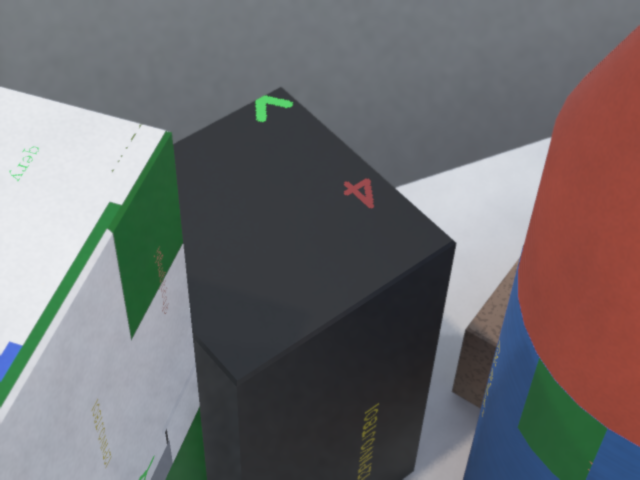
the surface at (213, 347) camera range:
25.9 cm
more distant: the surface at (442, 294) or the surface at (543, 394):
the surface at (442, 294)
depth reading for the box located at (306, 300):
26.8 cm
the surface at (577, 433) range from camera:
21.8 cm
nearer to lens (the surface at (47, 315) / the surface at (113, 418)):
the surface at (47, 315)
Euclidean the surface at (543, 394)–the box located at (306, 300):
6.6 cm
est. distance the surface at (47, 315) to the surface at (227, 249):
11.0 cm
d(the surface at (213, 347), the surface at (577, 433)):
8.4 cm
